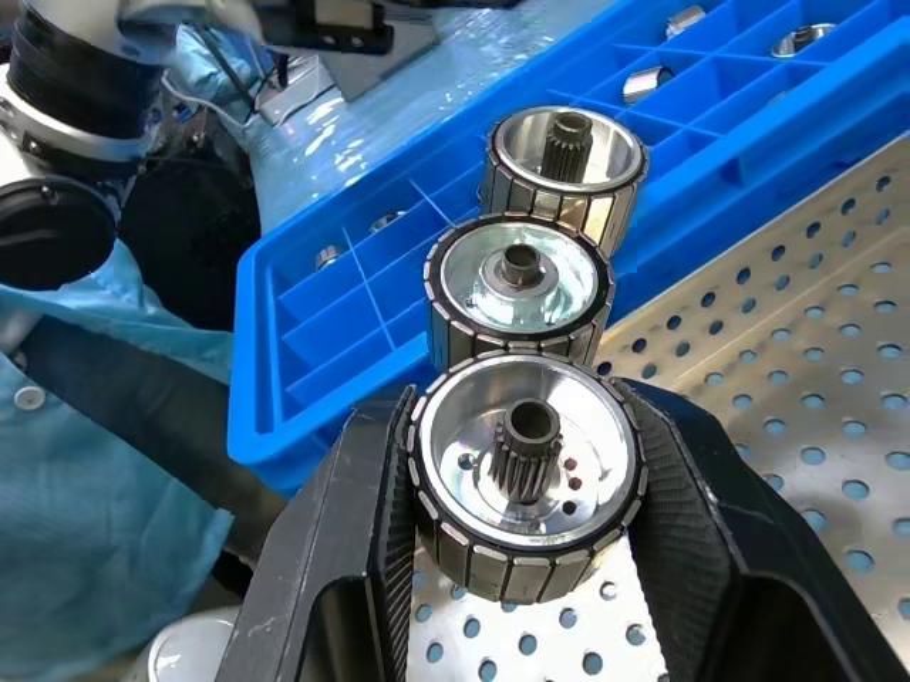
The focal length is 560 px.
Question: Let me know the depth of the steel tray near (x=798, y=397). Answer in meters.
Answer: around 0.181 meters

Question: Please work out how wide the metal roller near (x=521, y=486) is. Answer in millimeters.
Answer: around 33 millimeters

